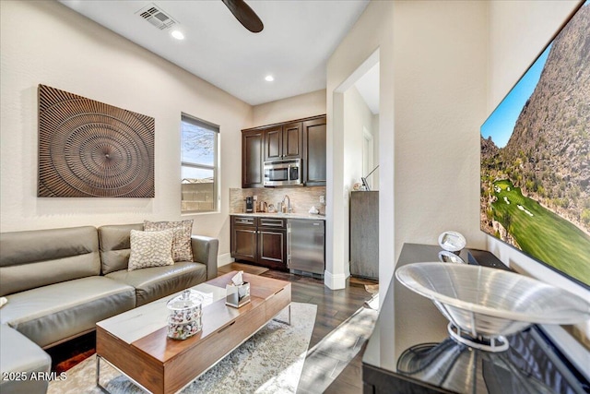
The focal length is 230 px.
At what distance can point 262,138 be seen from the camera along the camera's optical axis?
4.38m

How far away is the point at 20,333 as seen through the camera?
1.32m

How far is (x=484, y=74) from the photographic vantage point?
171cm

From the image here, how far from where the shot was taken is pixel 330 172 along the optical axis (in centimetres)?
321

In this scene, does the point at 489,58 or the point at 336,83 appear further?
the point at 336,83

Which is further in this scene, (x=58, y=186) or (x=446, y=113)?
(x=58, y=186)

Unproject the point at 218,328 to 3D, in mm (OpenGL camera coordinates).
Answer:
(-480, -825, -1455)

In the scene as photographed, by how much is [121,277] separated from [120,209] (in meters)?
0.91

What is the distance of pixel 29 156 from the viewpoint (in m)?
2.12

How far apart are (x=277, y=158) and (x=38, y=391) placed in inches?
144

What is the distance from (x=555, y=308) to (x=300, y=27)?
3.08 m

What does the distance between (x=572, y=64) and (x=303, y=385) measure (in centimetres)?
197

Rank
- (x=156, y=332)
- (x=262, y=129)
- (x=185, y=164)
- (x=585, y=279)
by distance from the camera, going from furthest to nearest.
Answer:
(x=262, y=129) → (x=185, y=164) → (x=156, y=332) → (x=585, y=279)

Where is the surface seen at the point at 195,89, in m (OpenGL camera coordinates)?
(-1.58, 1.71, -3.69)

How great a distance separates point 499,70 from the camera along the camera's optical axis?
1.46 metres

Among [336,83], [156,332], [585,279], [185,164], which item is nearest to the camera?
[585,279]

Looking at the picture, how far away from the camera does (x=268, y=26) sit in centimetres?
261

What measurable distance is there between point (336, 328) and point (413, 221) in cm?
121

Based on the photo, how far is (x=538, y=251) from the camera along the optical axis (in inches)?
31.9

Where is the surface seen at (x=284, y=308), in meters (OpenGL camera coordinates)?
(-0.10, -1.09, -2.26)

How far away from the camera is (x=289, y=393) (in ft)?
4.68

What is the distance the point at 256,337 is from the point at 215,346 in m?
0.66

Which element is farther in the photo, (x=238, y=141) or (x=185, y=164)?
(x=238, y=141)
